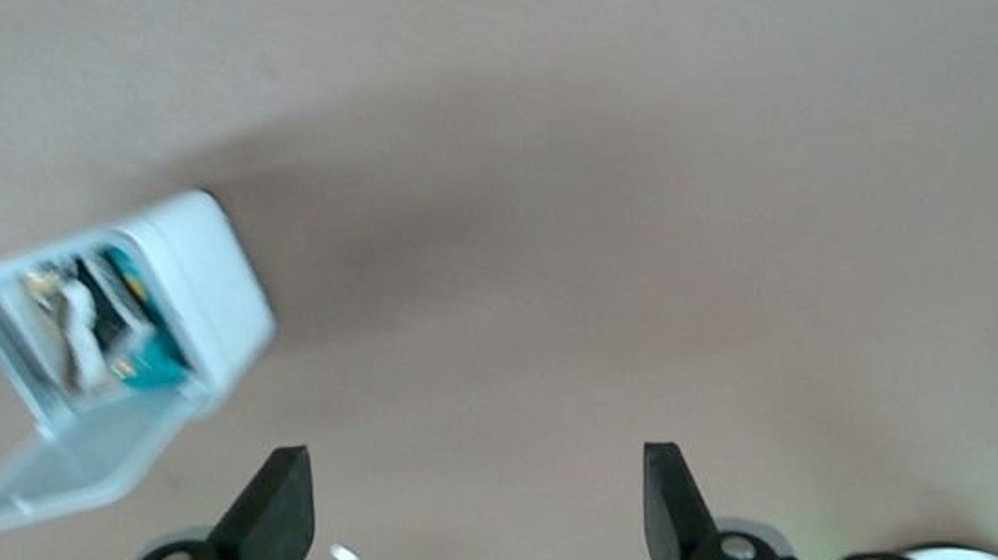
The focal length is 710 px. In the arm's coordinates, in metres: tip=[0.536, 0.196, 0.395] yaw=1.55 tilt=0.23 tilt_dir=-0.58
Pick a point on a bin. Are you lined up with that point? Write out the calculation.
Bin: pixel (174, 363)
Going straight down, the gripper lands at: (568, 129)
Offset right in the picture ≈ -0.281 m
Offset up in the picture ≈ -0.155 m
Picture right, in the arm's axes = (cos(yaw), sin(yaw)) = (cos(1.55), sin(1.55)) = (0.021, 1.000)
Picture up, in the arm's axes = (-sin(yaw), cos(yaw)) = (-1.000, 0.021)
Move = offset right × picture right + offset up × picture up = -0.281 × (0.021, 1.000) + (-0.155) × (-1.000, 0.021) = (0.149, -0.284) m
Target = tip + move = (0.536, 0.196) + (0.149, -0.284) = (0.685, -0.088) m
Distance to move = √(0.149² + (-0.284)²) = 0.321 m
Lined up (within 0.02 m)? 0.321 ≥ 0.02, so no
